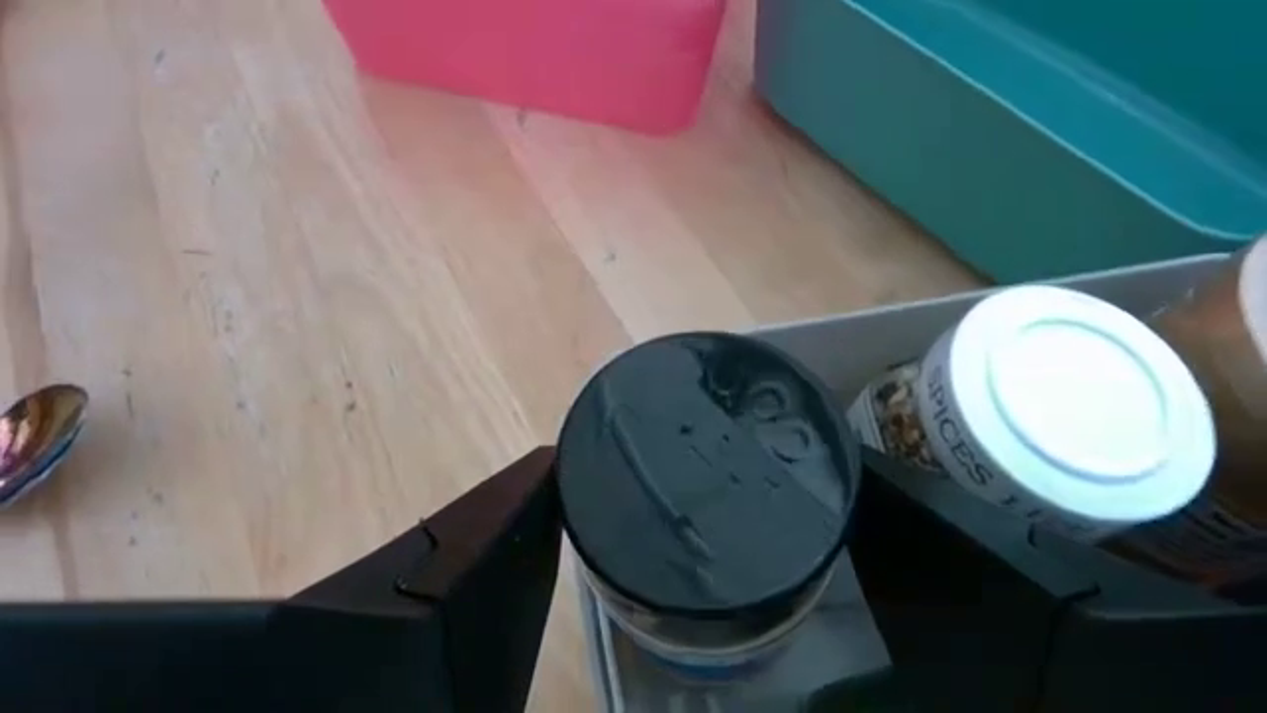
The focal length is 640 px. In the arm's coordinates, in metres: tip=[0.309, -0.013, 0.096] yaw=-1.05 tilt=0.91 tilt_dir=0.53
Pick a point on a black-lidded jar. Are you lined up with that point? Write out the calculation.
Black-lidded jar: pixel (707, 494)
Where the gripper would land if lowered straight down: (699, 466)
Offset right in the picture ≈ -0.001 m
Offset up in the picture ≈ -0.011 m
Picture right, in the arm's axes = (cos(yaw), sin(yaw)) = (cos(-1.05), sin(-1.05)) = (0.498, -0.867)
Picture up, in the arm's axes = (-sin(yaw), cos(yaw)) = (0.867, 0.498)
Move = offset right × picture right + offset up × picture up = -0.001 × (0.498, -0.867) + (-0.011) × (0.867, 0.498) = (-0.010, -0.005) m
Goal = tip + move = (0.309, -0.013) + (-0.010, -0.005) = (0.299, -0.018) m
Length of the move = √((-0.010)² + (-0.005)²) = 0.011 m
Lined up (within 0.02 m)? 0.011 < 0.02, so yes
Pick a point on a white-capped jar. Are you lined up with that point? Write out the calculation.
White-capped jar: pixel (1072, 405)
Where the gripper would land if lowered straight down: (699, 466)
Offset right in the picture ≈ 0.064 m
Offset up in the picture ≈ 0.008 m
Picture right, in the arm's axes = (cos(yaw), sin(yaw)) = (cos(-1.05), sin(-1.05)) = (0.498, -0.867)
Picture up, in the arm's axes = (-sin(yaw), cos(yaw)) = (0.867, 0.498)
Move = offset right × picture right + offset up × picture up = 0.064 × (0.498, -0.867) + 0.008 × (0.867, 0.498) = (0.039, -0.052) m
Goal = tip + move = (0.309, -0.013) + (0.039, -0.052) = (0.348, -0.065) m
Length of the move = √(0.039² + (-0.052)²) = 0.065 m
Lined up (within 0.02 m)? 0.065 ≥ 0.02, so no
